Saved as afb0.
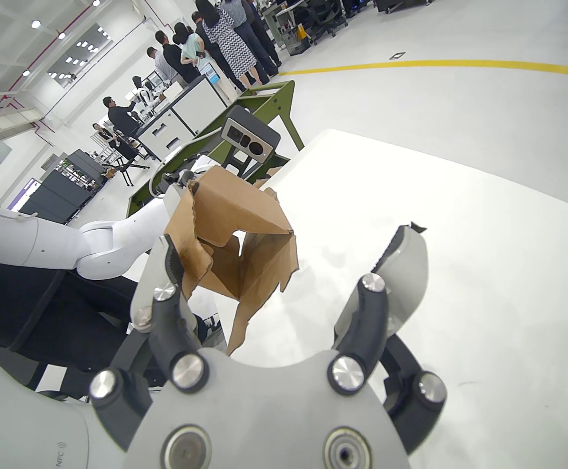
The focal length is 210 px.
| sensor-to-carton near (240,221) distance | 16 centimeters. |
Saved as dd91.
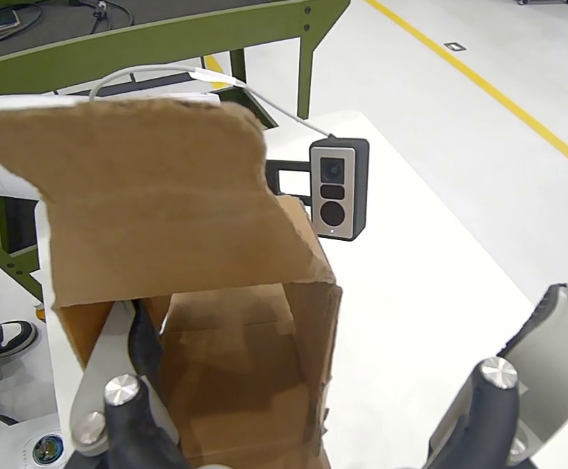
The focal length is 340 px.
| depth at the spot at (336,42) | 226 centimeters. |
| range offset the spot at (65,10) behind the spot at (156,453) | 57 centimeters. |
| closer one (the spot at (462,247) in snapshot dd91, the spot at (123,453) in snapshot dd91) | The spot at (123,453) in snapshot dd91. |
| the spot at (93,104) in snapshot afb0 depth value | 432 centimeters. |
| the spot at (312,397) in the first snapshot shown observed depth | 5 centimeters. |
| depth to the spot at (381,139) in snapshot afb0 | 145 centimeters. |
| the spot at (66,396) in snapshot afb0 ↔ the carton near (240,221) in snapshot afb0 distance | 114 centimeters. |
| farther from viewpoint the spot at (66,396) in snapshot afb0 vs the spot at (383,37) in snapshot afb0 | The spot at (383,37) in snapshot afb0. |
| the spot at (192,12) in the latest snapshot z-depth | 65 centimeters. |
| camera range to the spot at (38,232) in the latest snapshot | 53 centimeters. |
